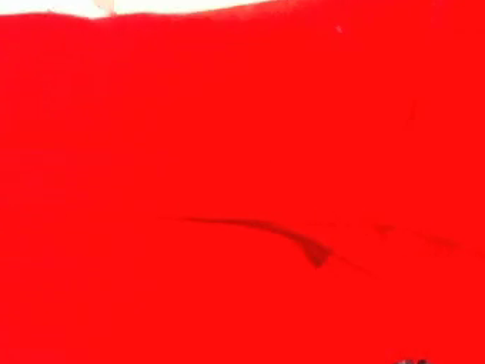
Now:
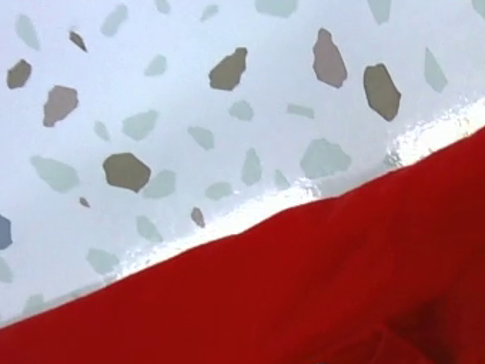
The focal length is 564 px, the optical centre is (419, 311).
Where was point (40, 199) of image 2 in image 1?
out of view
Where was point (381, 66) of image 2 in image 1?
out of view
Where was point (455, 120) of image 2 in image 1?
out of view
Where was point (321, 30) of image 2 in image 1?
out of view
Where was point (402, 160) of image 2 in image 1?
out of view
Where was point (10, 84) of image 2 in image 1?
out of view
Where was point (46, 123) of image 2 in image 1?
out of view
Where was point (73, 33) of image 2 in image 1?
out of view
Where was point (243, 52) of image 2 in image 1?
out of view
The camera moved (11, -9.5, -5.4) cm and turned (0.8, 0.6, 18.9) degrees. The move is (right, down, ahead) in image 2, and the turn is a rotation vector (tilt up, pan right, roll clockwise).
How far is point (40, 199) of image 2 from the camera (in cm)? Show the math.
In image 1: out of view, so can't triangulate
Depth by eye: about 24.0 cm
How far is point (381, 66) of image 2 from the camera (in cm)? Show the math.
In image 1: out of view, so can't triangulate
Depth by eye: about 20.5 cm
